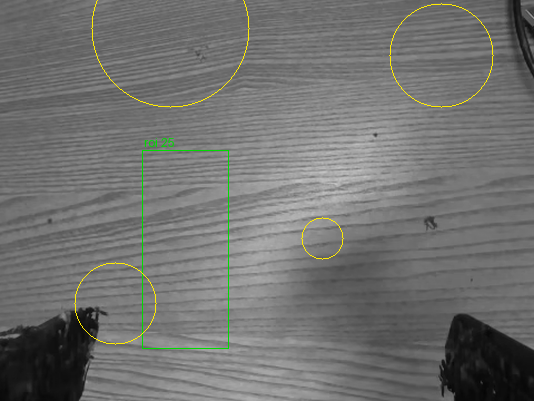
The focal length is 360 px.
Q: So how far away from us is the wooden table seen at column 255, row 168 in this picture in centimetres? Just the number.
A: 29.2
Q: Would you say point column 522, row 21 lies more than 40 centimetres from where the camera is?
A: nope
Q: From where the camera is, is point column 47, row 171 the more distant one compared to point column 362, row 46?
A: yep
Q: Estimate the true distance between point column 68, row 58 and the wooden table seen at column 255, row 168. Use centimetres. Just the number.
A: 21.1
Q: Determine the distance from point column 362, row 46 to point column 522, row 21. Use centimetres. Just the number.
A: 11.2
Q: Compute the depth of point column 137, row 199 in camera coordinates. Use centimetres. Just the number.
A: 31.2
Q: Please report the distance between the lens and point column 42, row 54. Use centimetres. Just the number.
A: 34.4
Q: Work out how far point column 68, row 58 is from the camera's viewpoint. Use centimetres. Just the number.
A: 33.8
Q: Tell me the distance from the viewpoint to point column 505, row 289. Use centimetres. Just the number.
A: 24.9
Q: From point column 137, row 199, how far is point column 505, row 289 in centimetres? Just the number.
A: 29.3
